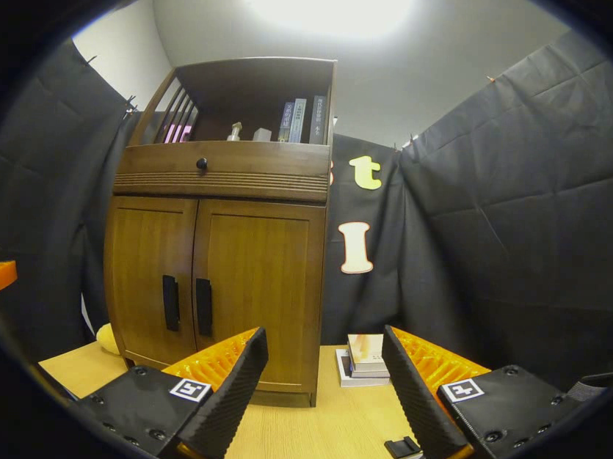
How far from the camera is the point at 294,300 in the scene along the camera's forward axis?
1.507 ft

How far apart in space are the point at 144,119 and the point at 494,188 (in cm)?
119.0

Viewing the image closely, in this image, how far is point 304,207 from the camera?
479 mm

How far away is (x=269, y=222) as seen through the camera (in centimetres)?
47.5

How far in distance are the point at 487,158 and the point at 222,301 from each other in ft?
3.301

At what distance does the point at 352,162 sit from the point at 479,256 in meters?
1.004

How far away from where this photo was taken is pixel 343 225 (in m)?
1.230

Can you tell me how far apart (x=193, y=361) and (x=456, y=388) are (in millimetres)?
123

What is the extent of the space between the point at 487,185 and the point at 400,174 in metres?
0.764

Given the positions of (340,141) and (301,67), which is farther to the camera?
(340,141)

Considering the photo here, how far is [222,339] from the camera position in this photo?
44.2cm

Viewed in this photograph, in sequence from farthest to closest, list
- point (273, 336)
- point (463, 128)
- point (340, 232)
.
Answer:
point (340, 232) → point (463, 128) → point (273, 336)

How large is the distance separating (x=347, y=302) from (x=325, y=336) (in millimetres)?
236

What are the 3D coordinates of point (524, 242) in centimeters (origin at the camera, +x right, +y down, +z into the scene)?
(65.2, 4.3, 48.1)

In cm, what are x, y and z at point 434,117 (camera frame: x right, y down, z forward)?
(90.3, -92.6, 133.2)

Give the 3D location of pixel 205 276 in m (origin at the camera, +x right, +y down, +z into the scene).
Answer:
(-0.214, 0.110, 0.457)

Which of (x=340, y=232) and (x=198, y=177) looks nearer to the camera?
(x=198, y=177)

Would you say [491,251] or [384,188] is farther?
[384,188]

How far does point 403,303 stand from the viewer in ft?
3.486

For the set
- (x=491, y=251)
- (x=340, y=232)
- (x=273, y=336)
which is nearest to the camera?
(x=273, y=336)

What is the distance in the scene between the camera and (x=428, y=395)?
6.2cm

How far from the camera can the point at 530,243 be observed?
458 millimetres

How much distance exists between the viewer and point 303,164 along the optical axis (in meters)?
0.496
